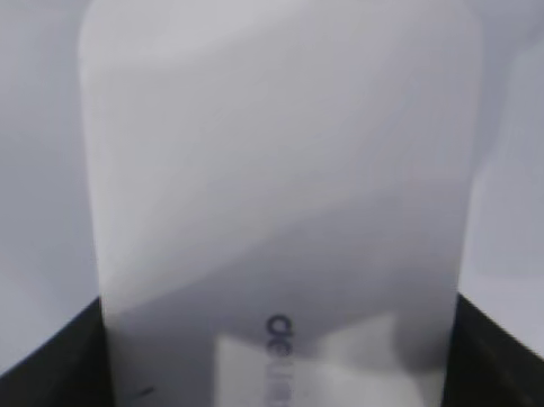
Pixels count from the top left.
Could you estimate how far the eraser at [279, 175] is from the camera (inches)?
3.4 inches
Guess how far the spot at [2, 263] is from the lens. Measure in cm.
23.3 centimeters
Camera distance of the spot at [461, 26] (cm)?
8.1 centimeters
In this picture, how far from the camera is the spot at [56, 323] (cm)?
24.1 centimeters
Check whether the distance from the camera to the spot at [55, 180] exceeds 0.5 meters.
no
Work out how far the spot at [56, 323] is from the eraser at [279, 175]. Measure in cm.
18.8 centimeters
